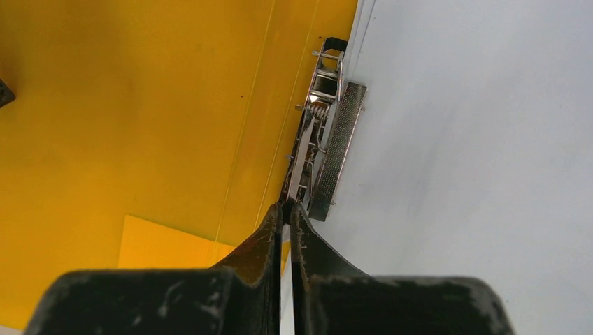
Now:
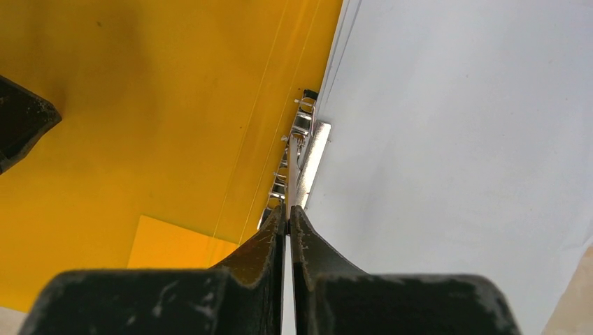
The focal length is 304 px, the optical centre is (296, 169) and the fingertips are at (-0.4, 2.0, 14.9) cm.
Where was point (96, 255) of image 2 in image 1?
[79, 262]
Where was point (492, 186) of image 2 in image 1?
out of view
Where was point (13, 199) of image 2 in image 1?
out of view
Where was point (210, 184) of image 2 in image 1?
[207, 174]
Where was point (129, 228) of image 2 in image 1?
[113, 230]
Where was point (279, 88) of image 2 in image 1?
[291, 38]
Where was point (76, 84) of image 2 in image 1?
[30, 53]
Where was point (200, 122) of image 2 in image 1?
[189, 93]
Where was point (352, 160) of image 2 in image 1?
[395, 137]
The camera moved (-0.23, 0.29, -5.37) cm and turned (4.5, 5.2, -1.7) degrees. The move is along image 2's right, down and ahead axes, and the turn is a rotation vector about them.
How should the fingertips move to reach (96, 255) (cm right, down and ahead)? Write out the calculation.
Same point in image 1: (79, 262)
Lens distortion: small
With the camera's turn undone = (79, 262) rotated by (-4.5, -5.2, 1.7) degrees = (24, 289)
Parallax in x = 24 - 96 = -72 px
Pixels from centre = 24 - 296 = -272 px
Depth = (focal length × move right - pixels from centre × move ahead) / parallax = (304 × (-0.23) - (-272) × (-5.37)) / (-72) = (-69.92 - 1460.64) / (-72) = -1530.56 / (-72) = 21.3 cm
Right of the camera ≈ -14.3 cm
Down from the camera ≈ 6.1 cm
From the fingertips = (right, down, depth) - fingertips = (-14.3, 6.1, 21.3) - (-0.4, 2.0, 14.9) = (-13.9, 4.1, 6.4) cm
Between the fingers? no
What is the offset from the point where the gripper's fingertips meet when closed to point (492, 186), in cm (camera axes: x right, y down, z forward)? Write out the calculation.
Same point in image 1: out of view, so can't triangulate
Estimated depth ≈ 21.1 cm
Right of the camera ≈ 13.8 cm
Down from the camera ≈ 1.2 cm
From the fingertips = (right, down, depth) - fingertips = (13.8, 1.2, 21.1) - (-0.4, 2.0, 14.9) = (14.2, -0.8, 6.2) cm
Between the fingers? no
